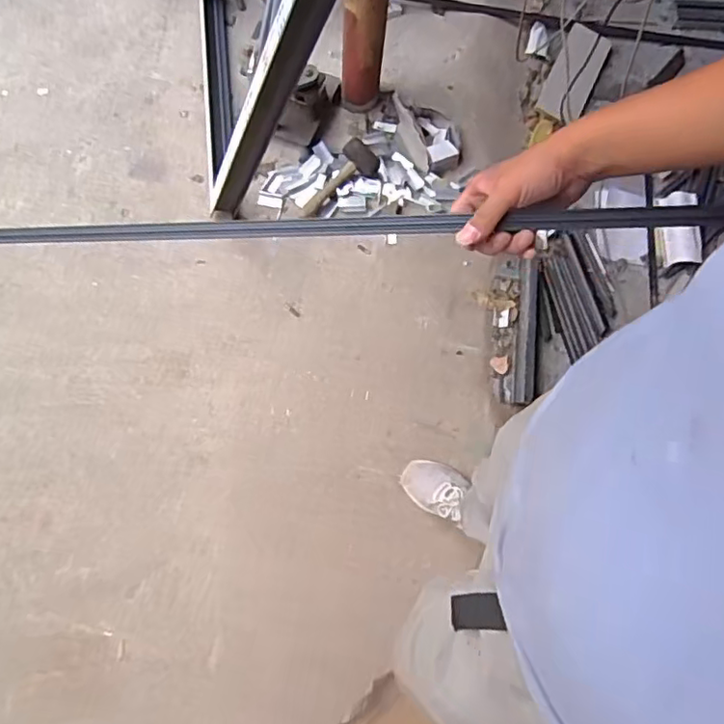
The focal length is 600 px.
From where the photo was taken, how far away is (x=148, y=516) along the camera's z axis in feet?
4.69

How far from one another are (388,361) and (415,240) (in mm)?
335

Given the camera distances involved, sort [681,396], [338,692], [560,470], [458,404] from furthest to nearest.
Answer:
[458,404] > [338,692] > [560,470] > [681,396]

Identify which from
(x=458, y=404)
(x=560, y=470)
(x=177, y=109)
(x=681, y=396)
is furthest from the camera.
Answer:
(x=177, y=109)

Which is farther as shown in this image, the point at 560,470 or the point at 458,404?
the point at 458,404

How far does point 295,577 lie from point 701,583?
49.99 inches

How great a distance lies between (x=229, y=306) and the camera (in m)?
1.54

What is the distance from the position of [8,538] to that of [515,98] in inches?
69.34

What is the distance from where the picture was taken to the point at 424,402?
149.1 cm

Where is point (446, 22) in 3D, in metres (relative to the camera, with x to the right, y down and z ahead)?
(0.260, -1.042, 1.708)

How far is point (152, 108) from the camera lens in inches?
64.47

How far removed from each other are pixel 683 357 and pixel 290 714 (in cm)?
132.7

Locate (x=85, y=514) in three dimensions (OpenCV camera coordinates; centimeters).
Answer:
(-64.8, 34.4, 142.6)

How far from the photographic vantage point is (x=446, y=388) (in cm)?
149.6

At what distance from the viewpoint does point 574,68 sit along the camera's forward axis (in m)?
1.76

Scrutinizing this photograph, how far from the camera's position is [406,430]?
148.0cm

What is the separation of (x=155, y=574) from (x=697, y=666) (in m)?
1.35

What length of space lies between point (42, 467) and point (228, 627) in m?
0.57

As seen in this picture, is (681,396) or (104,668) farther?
(104,668)

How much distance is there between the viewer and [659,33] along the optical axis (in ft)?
5.95

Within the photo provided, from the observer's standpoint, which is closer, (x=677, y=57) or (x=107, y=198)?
(x=107, y=198)

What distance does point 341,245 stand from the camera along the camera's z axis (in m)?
1.57

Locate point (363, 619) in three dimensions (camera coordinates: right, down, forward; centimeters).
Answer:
(0.1, 54.5, 138.5)
